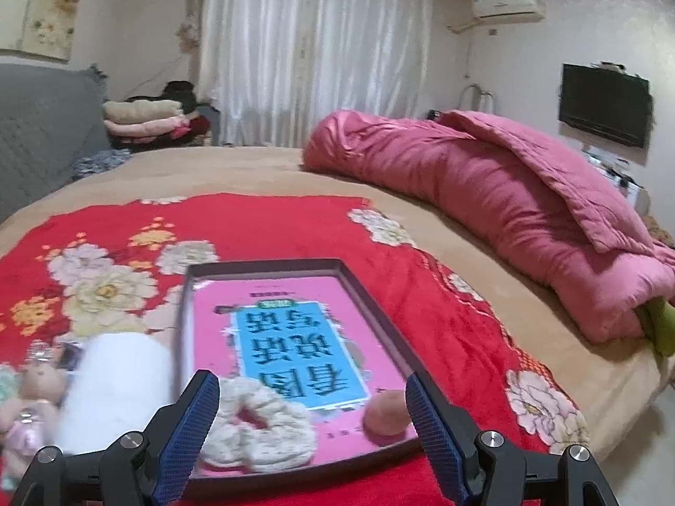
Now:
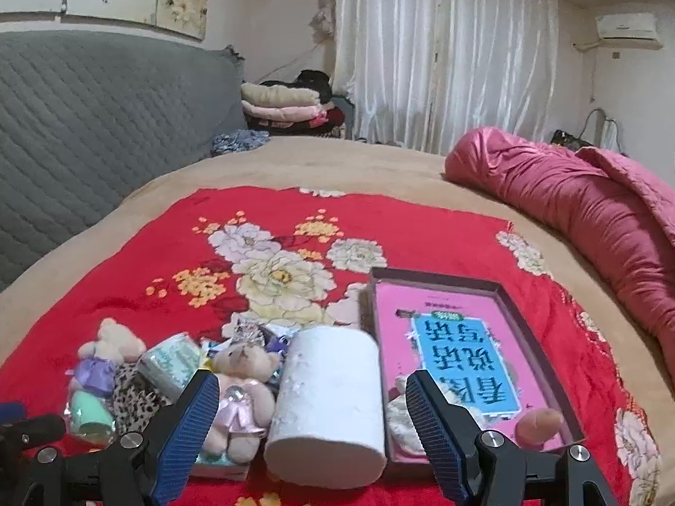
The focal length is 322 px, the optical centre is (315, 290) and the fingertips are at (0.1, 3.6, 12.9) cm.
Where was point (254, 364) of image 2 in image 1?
[39, 383]
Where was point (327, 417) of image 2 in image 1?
[87, 431]
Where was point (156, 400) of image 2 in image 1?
out of view
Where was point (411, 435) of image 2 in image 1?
[209, 445]
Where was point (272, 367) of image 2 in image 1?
[62, 384]
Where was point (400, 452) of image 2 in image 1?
[204, 466]
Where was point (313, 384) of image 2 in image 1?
[80, 397]
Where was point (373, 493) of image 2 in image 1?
out of view
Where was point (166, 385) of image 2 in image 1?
out of view
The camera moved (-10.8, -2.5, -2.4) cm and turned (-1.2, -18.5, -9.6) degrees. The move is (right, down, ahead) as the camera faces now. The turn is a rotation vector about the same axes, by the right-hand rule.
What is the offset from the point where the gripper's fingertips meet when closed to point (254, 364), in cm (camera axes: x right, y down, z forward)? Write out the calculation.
Same point in image 1: (39, 383)
Lens distortion: too large to triangulate
Depth ≈ 25.9 cm
Right of the camera ≈ -5.0 cm
Down from the camera ≈ 6.2 cm
From the fingertips = (right, down, depth) - fingertips = (-5.0, 6.2, 25.9) - (0.1, 3.6, 12.9) = (-5.1, 2.6, 13.0) cm
Would the fingertips close on that exact spot? no
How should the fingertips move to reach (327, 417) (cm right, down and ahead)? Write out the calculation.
Same point in image 1: (87, 431)
Lens distortion: too large to triangulate
Depth ≈ 20.9 cm
Right of the camera ≈ 0.8 cm
Down from the camera ≈ 8.8 cm
From the fingertips = (right, down, depth) - fingertips = (0.8, 8.8, 20.9) - (0.1, 3.6, 12.9) = (0.7, 5.2, 8.0) cm
Would the fingertips close on that exact spot? no
